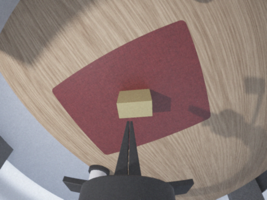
quick q: the block at (x=134, y=103) under 8 in from the cam?
=> nope
quick q: the spot at pixel (x=241, y=52) under 4.6 in from the cam?
=> nope
quick q: the spot at pixel (x=167, y=171) under 10 in from the cam?
=> nope
quick q: the spot at pixel (x=253, y=82) under 7.1 in from the cam?
=> nope
quick q: the spot at pixel (x=9, y=96) under 23 in from the cam?
=> nope
quick q: the spot at pixel (x=1, y=41) under 21 in from the cam?
=> yep
What depth would a depth sensor at the camera report for the spot at pixel (x=38, y=99)?
=> It's about 13 in away.
At what distance from the camera does the spot at pixel (x=264, y=43) appear?
=> 9 in.
